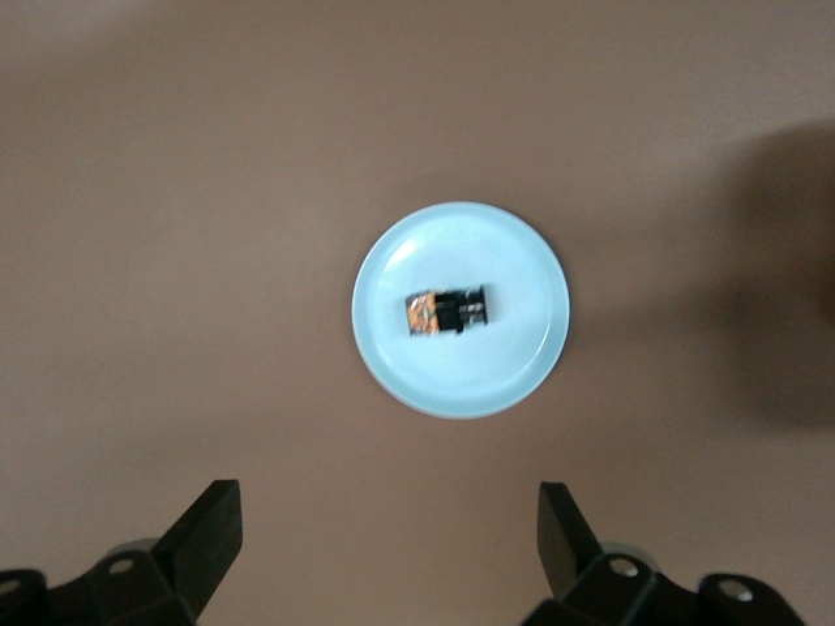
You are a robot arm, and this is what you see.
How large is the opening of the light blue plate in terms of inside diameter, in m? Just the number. 0.173
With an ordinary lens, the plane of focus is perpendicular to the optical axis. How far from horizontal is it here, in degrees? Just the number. 11
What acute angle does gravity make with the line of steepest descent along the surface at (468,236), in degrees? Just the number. 84
